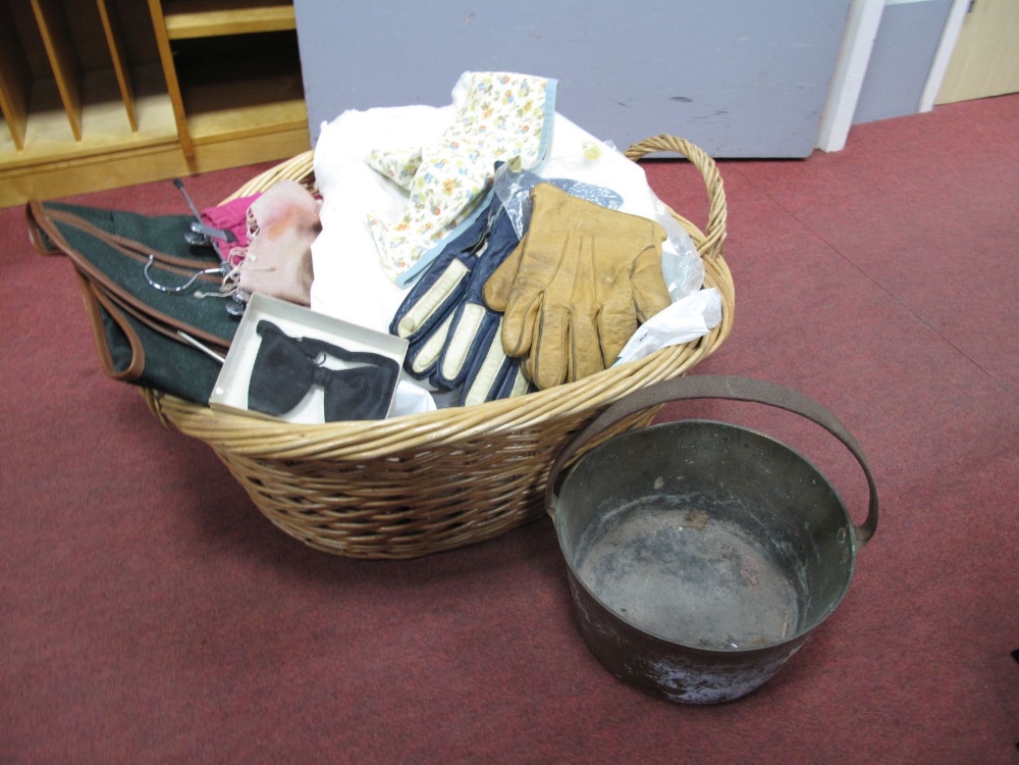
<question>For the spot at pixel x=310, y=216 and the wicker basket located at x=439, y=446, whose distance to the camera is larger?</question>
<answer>The spot at pixel x=310, y=216</answer>
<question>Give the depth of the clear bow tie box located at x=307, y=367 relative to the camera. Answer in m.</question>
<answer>About 1.161 meters</answer>
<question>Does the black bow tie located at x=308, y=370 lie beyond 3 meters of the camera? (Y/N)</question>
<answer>N</answer>
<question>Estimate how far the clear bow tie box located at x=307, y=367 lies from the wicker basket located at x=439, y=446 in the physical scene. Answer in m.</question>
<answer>About 0.160 meters</answer>
